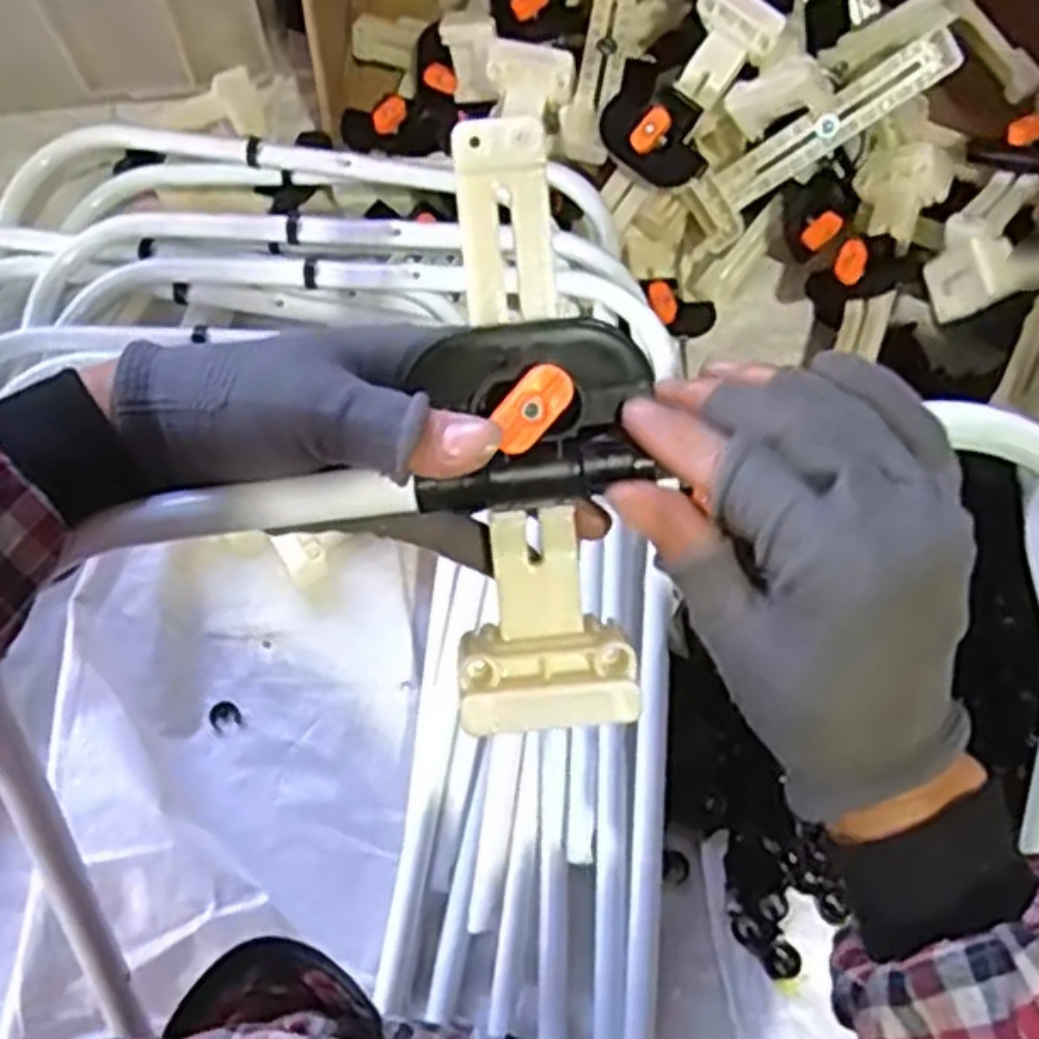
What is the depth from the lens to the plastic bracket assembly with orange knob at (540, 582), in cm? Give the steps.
Opposite edges: (532, 116), (505, 736)
Actual span across the line of sight: about 20.1 cm
Span in pixels = sqrt((532 - 505)^2 + (736 - 116)^2) = 621 px
Focal length: about 1020 px
Depth = focal length * actual span / span in pixels = 1020 * 20.1 / 621 = 33.0 cm
